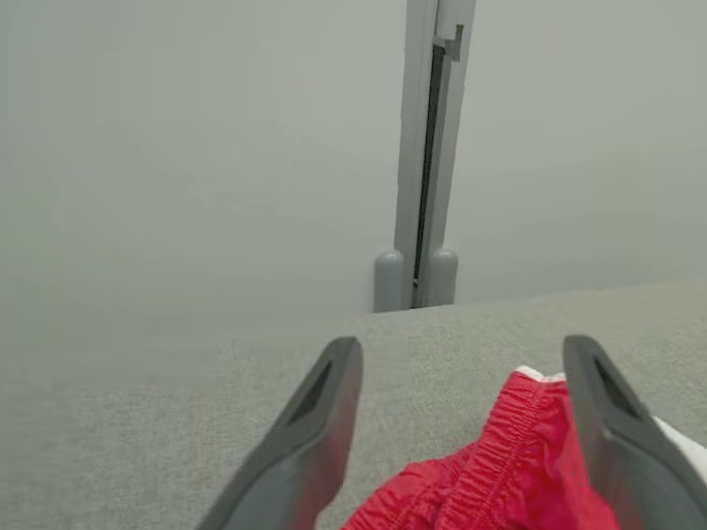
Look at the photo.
depth from camera for pixel (85, 526)
Answer in a sentence. The camera is separated from pixel (85, 526) by 8.3 inches.
Measure how far pixel (307, 294) and pixel (189, 188) are from each other. Answer in a sentence. The Euclidean distance from pixel (307, 294) to pixel (189, 188) measures 7.2 inches.
Between pixel (44, 157) and pixel (307, 294), which is at greater depth? Answer in a sentence. Of pixel (44, 157) and pixel (307, 294), the one farther from the camera is pixel (307, 294).
Pixel (259, 53) — depth? Answer in a sentence. The estimated depth of pixel (259, 53) from the camera is 20.7 inches.
Depth-wise, pixel (64, 16) or pixel (563, 208): which comes first? Answer in a sentence. Of pixel (64, 16) and pixel (563, 208), the camera is closer to pixel (64, 16).
